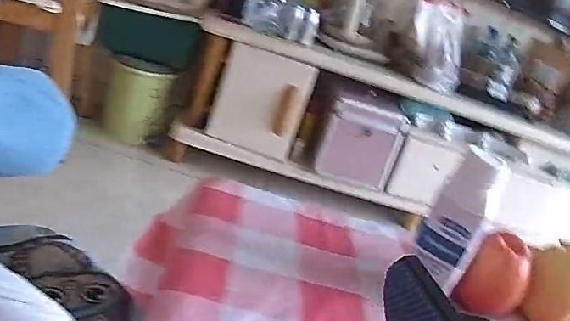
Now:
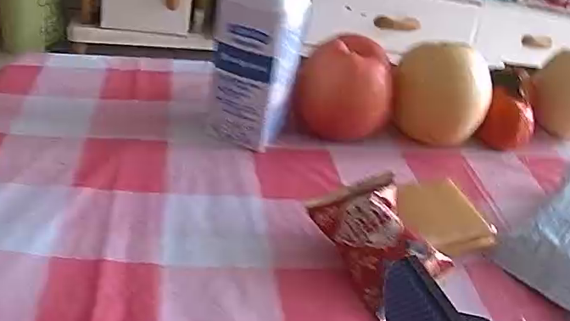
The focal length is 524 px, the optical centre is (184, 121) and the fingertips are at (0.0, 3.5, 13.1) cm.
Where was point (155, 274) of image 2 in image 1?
out of view
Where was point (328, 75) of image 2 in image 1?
[489, 263]
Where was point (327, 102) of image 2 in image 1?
[483, 283]
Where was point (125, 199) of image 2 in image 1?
out of view
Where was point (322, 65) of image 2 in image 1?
[486, 255]
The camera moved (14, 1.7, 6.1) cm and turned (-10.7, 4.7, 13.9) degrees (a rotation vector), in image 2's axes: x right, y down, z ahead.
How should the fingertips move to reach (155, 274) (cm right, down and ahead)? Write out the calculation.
Same point in image 1: out of view, so can't triangulate
Depth ≈ 24.4 cm
Right of the camera ≈ -1.4 cm
Down from the camera ≈ 7.4 cm
Offset = (right, down, depth) - fingertips = (-1.4, 7.4, 24.4) - (0.0, 3.5, 13.1) = (-1.4, 3.9, 11.3) cm
If I closed now, would that point be between the fingertips? no
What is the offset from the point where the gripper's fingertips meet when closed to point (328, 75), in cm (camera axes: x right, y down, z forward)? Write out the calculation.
Same point in image 1: (489, 263)
Lens distortion: too large to triangulate
Depth ≈ 33.9 cm
Right of the camera ≈ 9.6 cm
Down from the camera ≈ -3.1 cm
Offset = (right, down, depth) - fingertips = (9.6, -3.1, 33.9) - (0.0, 3.5, 13.1) = (9.6, -6.6, 20.8) cm
If I closed now, would that point be between the fingertips? no
